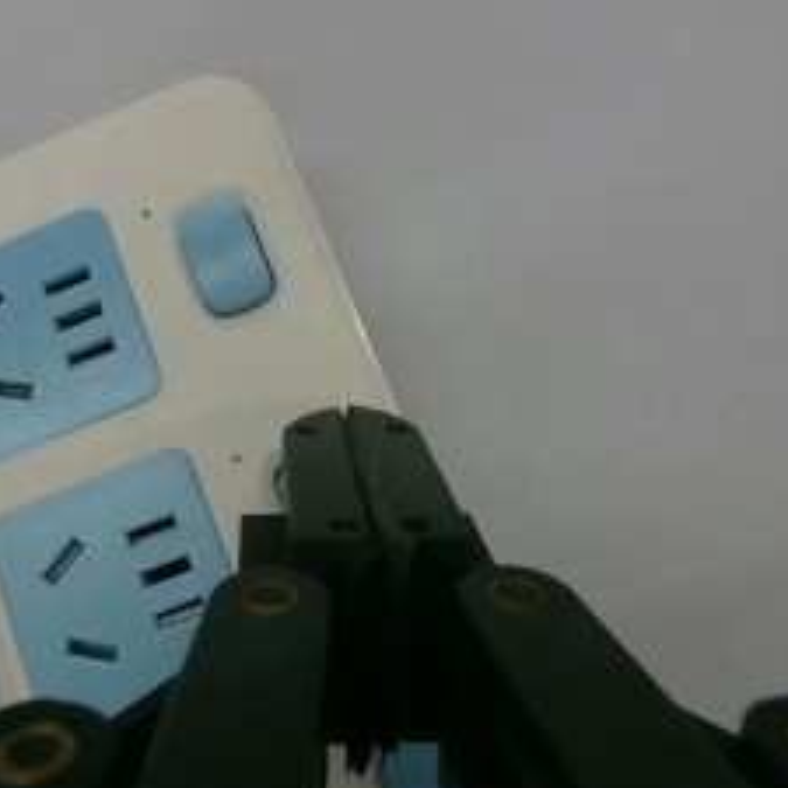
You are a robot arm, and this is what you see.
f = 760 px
### Suppose a robot labels objects in order along a horizontal pass, and the blue rounded rocker switch gets a later label than the strip. Did it start at the right or left?
left

### If this photo were turned upside down, which would then appear lower in it: the blue rounded rocker switch or the strip?
the blue rounded rocker switch

### If this image were a map with north pointing down, which of the blue rounded rocker switch or the strip would lie further north?
the strip

### Which way should I push the strip to get it farther from the blue rounded rocker switch: left or right, from the camera's view?
left

